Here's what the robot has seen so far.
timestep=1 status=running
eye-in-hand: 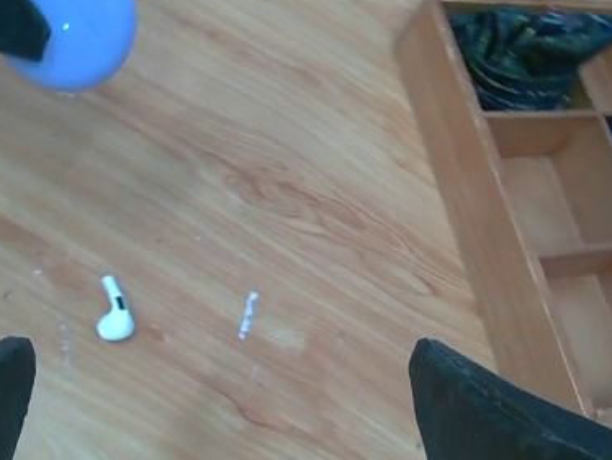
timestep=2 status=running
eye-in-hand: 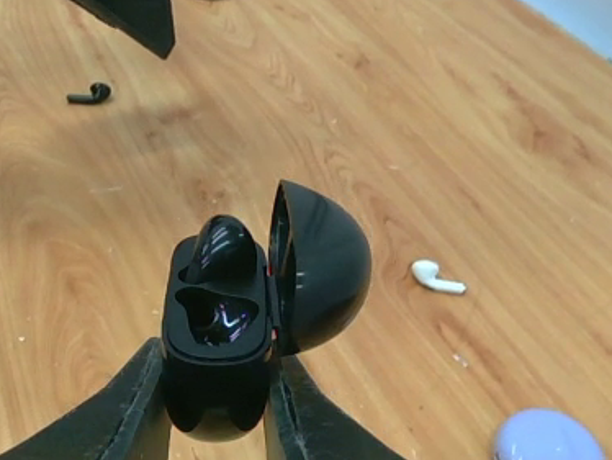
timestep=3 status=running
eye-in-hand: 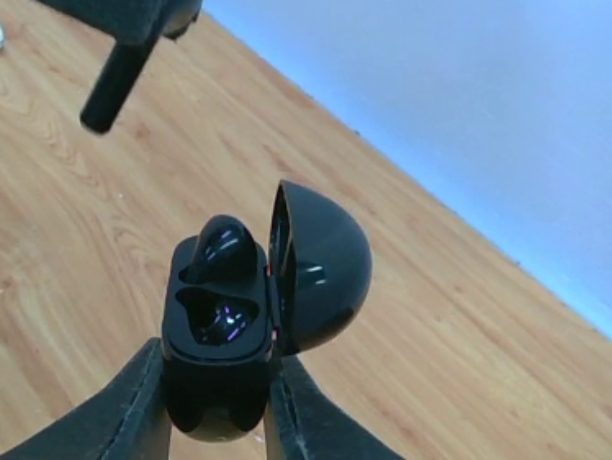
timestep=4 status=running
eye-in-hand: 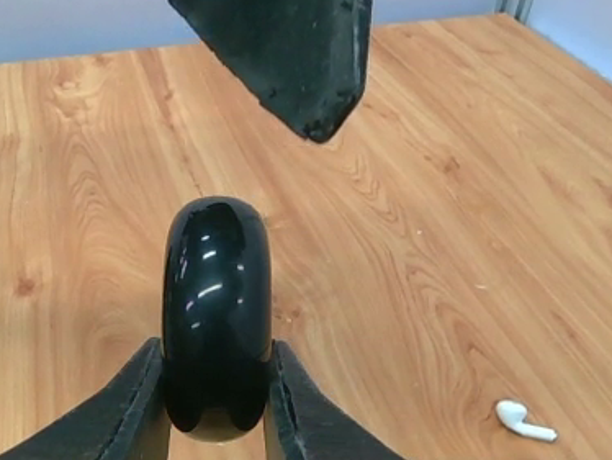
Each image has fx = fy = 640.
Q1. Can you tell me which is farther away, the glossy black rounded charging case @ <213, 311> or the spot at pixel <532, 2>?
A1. the spot at pixel <532, 2>

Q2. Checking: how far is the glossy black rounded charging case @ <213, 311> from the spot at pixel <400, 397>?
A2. 27.5cm

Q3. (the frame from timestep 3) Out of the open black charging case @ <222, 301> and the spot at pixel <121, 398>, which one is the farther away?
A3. the open black charging case @ <222, 301>

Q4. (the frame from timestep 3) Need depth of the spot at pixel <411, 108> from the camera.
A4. 69.2cm

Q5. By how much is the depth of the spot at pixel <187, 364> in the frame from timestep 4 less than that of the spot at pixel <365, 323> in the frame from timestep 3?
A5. 35.9cm

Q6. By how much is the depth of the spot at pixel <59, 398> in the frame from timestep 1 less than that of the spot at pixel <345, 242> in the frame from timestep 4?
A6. 19.3cm

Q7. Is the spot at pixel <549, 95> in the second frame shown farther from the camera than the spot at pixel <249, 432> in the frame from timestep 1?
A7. yes

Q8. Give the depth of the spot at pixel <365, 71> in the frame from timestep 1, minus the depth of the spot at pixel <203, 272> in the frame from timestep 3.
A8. 29.5cm

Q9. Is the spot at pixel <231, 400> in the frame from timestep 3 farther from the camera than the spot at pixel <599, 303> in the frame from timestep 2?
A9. no

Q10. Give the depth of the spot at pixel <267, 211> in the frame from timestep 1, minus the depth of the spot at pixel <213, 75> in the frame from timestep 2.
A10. -17.0cm

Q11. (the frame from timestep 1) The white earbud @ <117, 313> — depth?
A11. 28.4cm

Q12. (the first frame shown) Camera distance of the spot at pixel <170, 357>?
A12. 29.6cm

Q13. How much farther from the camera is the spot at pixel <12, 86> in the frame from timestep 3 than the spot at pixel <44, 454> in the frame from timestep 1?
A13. 27.8cm

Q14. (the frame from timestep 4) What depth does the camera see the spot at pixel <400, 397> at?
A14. 36.2cm

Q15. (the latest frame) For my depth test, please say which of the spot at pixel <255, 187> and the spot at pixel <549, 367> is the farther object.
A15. the spot at pixel <255, 187>

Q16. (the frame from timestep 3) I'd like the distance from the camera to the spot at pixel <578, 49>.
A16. 57.3cm

